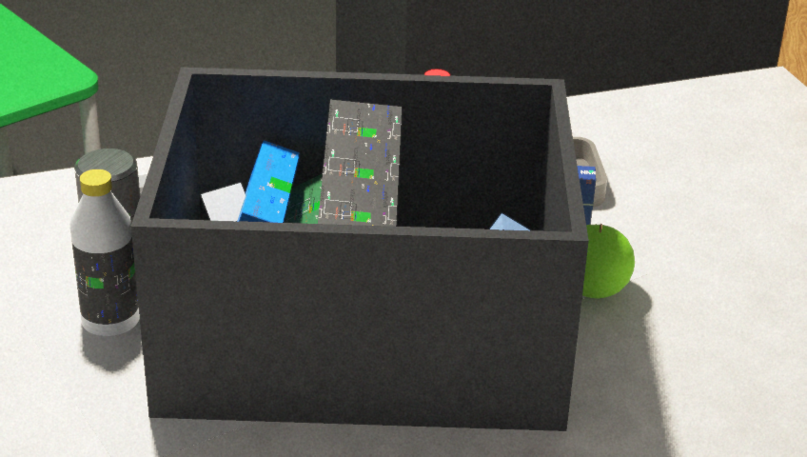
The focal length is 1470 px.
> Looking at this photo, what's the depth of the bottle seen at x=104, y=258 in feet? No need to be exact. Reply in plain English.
It's 5 ft away.
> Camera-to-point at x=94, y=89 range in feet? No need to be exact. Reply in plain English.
8 ft, roughly.
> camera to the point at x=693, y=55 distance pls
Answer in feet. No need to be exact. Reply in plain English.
9 ft from the camera.
